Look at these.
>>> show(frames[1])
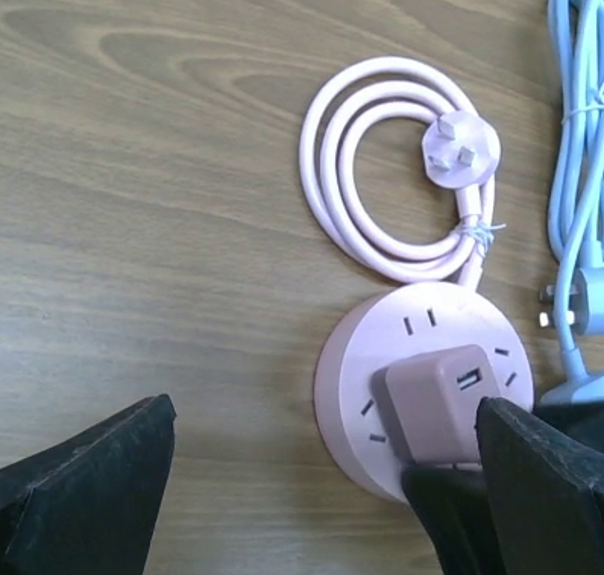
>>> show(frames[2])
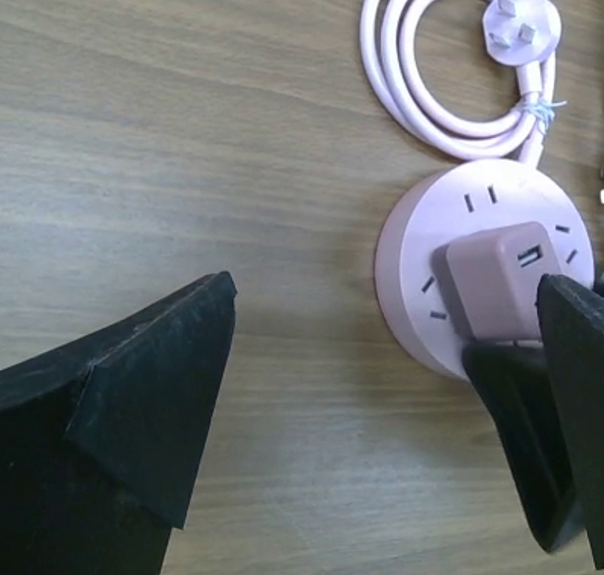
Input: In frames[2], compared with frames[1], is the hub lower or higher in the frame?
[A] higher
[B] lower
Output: A
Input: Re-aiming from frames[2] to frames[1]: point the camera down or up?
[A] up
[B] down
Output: A
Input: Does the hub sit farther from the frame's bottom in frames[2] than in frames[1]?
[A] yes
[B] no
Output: A
